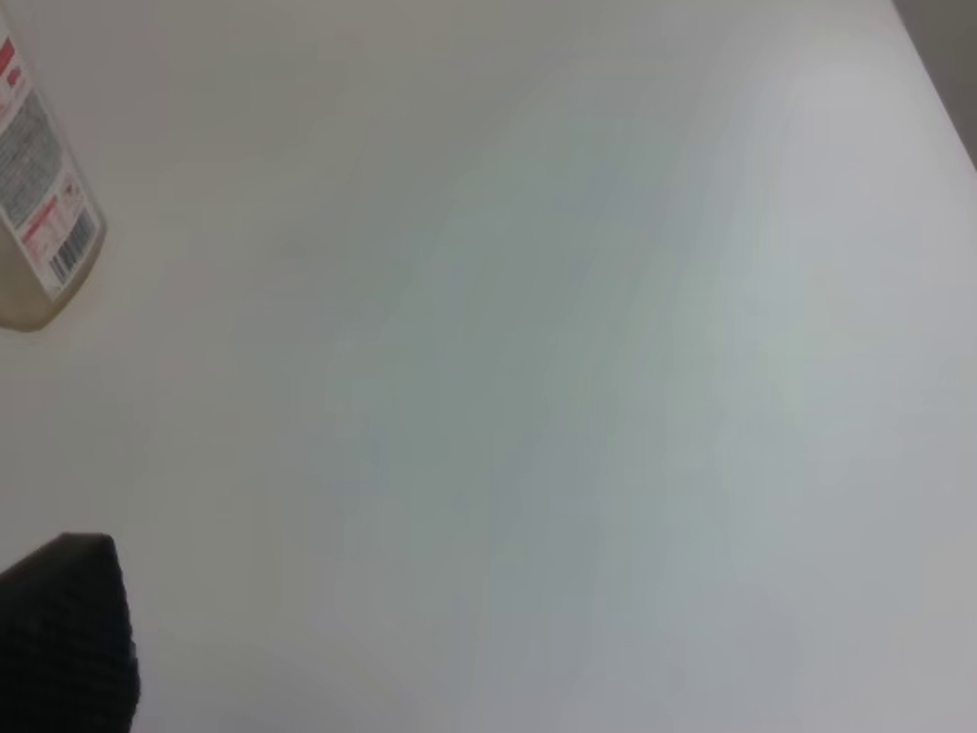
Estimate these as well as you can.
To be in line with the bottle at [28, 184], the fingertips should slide 18.9 cm to the left.
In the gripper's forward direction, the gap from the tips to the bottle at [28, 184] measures 28.1 cm.
